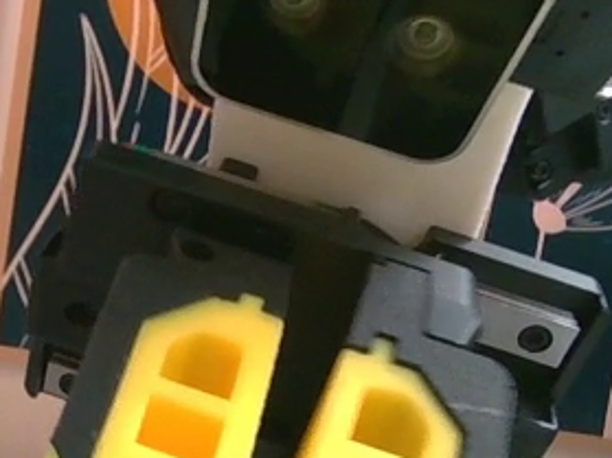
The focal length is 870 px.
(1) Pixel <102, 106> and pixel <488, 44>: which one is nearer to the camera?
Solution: pixel <488, 44>
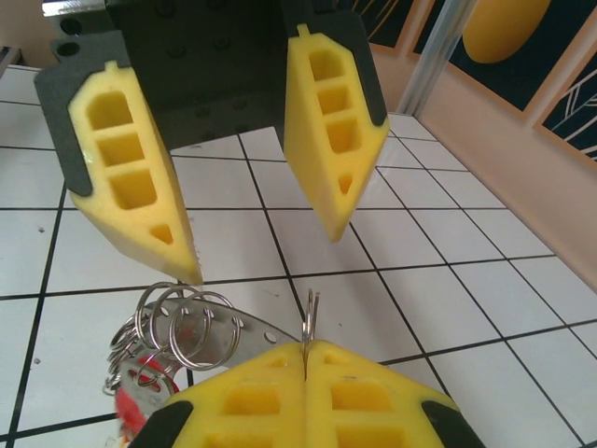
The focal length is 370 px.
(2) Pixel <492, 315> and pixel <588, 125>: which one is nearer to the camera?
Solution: pixel <492, 315>
